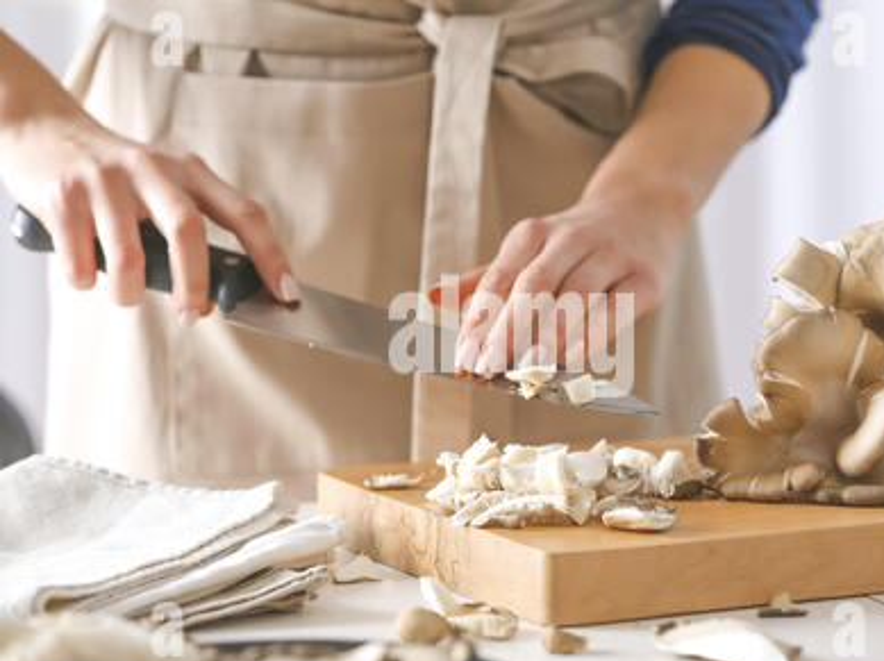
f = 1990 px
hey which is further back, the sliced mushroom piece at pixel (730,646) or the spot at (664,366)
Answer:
The spot at (664,366).
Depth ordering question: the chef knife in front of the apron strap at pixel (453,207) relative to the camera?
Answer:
Yes.
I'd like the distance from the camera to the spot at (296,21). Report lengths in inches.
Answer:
~44.6 inches.
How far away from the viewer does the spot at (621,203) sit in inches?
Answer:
~43.0 inches.
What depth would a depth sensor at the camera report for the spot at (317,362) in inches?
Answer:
~45.6 inches.
